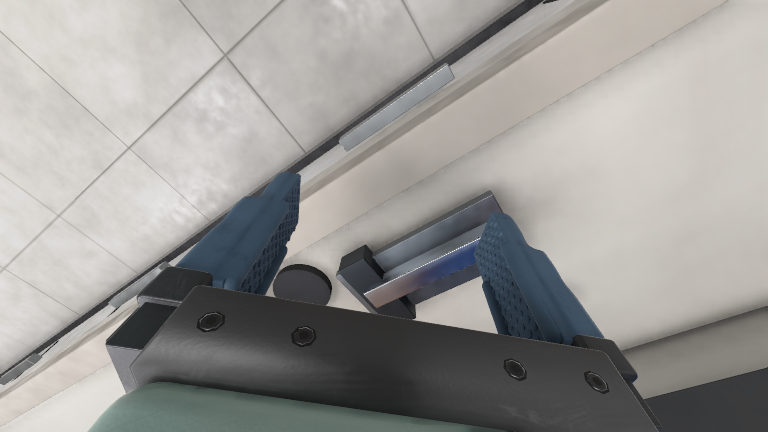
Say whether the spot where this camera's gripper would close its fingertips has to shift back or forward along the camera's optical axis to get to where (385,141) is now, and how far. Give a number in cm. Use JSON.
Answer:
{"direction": "forward", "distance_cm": 14.9}

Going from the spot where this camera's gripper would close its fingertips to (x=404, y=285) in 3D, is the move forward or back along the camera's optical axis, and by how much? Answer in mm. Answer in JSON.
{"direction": "forward", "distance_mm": 205}

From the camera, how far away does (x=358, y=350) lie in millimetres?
58

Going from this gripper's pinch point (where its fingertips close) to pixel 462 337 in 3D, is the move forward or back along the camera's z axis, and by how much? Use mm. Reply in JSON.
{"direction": "back", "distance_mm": 88}

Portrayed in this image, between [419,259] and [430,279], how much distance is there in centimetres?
2.7

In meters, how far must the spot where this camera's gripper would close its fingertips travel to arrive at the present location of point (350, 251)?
0.245

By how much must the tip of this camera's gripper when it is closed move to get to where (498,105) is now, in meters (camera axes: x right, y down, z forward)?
(0.097, -0.098, 0.111)

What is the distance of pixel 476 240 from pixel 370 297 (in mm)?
146

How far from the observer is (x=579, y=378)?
0.062 meters

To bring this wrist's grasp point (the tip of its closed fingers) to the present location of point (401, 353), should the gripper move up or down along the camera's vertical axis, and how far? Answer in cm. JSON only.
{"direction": "down", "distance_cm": 2.7}

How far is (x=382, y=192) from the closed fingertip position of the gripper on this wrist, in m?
0.160

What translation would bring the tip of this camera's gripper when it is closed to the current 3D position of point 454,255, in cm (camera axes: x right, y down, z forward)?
(7.4, 4.4, 17.9)

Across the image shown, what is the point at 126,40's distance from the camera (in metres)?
1.040

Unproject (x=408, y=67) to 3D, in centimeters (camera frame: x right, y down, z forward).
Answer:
(8.6, -52.1, 104.9)

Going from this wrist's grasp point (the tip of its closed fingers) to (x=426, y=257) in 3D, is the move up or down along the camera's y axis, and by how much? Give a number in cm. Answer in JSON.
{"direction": "down", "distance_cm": 4.8}

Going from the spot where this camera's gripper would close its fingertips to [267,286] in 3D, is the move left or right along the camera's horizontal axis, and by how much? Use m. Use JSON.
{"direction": "left", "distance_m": 0.048}

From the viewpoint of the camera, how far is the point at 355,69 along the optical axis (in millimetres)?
1059

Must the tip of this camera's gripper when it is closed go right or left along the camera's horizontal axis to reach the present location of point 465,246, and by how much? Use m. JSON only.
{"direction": "right", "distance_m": 0.084}

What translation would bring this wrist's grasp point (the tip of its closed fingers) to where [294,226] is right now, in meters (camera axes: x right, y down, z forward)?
(-0.049, 0.005, -0.006)

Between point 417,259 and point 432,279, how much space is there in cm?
2.9
